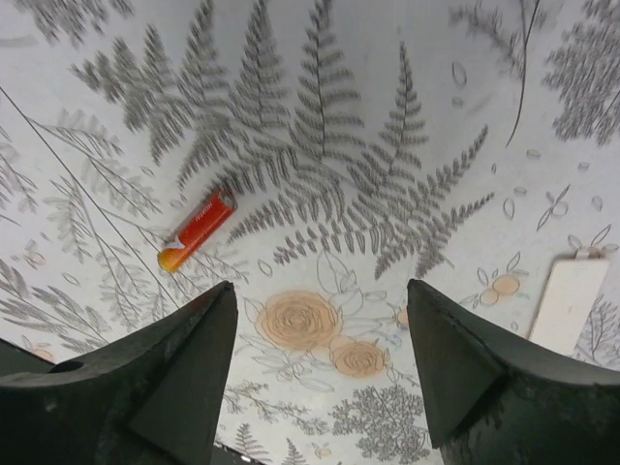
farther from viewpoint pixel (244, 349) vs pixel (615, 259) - pixel (244, 349)
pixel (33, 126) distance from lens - 15.5cm
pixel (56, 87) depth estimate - 14.7cm
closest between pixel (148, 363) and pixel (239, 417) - pixel (148, 363)
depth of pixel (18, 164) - 16.3cm
